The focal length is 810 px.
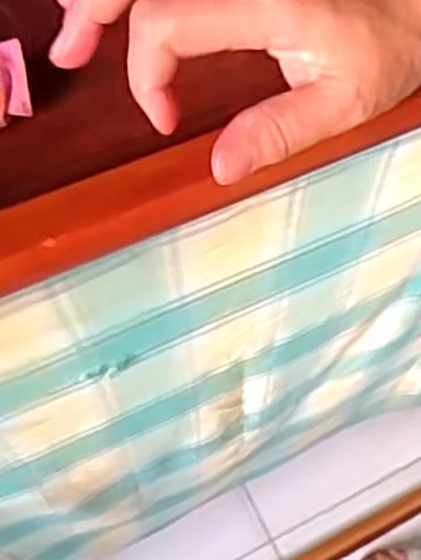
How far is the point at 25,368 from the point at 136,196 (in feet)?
0.566

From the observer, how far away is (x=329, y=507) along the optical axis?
45.48 inches

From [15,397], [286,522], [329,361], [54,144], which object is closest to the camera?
[54,144]

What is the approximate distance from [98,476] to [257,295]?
25.5cm

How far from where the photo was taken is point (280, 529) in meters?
1.137

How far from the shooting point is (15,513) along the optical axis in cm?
70.0

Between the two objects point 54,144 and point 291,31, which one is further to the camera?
point 54,144

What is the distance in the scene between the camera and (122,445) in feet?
2.246

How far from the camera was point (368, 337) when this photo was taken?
78.8 cm

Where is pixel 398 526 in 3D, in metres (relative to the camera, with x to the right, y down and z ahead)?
(0.263, 0.344, 1.141)

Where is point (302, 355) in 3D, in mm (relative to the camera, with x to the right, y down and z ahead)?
(83, 67, 726)

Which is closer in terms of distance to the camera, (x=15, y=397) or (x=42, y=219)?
(x=42, y=219)

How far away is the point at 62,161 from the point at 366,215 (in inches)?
8.49

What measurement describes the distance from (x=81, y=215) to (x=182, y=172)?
0.049m

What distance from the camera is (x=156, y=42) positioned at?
0.915 ft

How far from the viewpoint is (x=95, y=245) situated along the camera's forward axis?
0.354 meters

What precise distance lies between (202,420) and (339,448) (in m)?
0.527

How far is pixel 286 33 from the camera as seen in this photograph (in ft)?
0.923

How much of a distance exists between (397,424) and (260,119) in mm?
1017

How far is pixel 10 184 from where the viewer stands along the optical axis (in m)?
0.415

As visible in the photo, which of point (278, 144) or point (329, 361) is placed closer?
point (278, 144)

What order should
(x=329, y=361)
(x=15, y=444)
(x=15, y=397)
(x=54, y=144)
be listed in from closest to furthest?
(x=54, y=144)
(x=15, y=397)
(x=15, y=444)
(x=329, y=361)

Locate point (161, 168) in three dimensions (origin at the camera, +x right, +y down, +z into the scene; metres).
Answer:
(-0.022, -0.051, 0.365)
